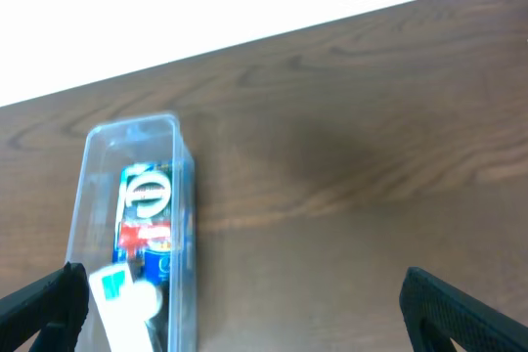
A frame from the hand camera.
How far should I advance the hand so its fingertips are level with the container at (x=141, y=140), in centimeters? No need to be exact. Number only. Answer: 36
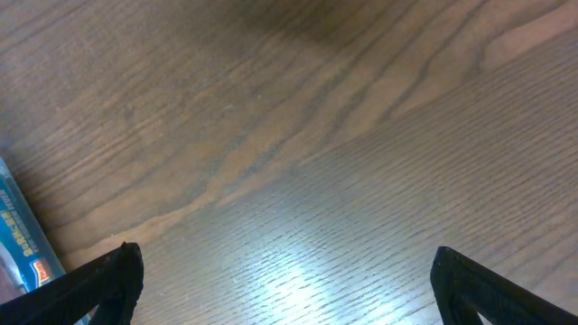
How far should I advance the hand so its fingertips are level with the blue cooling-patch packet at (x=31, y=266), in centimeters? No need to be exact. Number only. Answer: 11
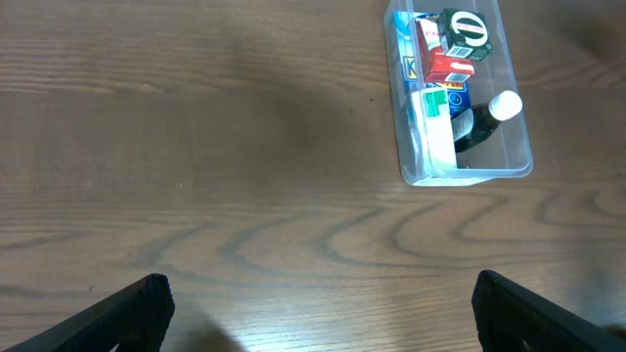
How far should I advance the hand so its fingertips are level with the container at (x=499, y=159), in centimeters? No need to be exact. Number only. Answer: 30
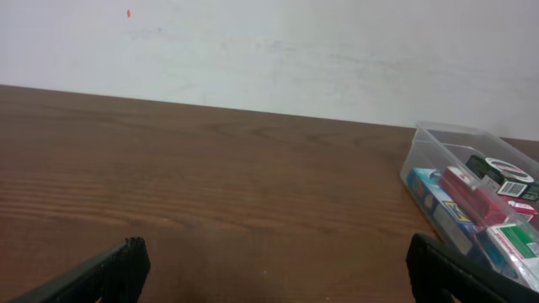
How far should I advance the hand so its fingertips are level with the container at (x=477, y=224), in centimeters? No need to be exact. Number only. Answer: 17
